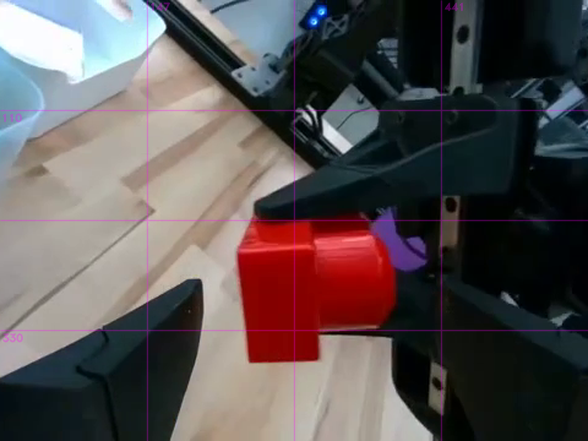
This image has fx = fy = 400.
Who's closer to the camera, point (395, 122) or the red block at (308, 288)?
the red block at (308, 288)
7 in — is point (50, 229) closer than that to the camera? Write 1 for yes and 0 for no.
0
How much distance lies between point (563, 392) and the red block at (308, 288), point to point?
about 2.1 in
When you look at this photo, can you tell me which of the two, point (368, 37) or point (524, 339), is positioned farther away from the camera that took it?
point (368, 37)
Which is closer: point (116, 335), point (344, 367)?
point (116, 335)
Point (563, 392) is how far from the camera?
about 2.5 in
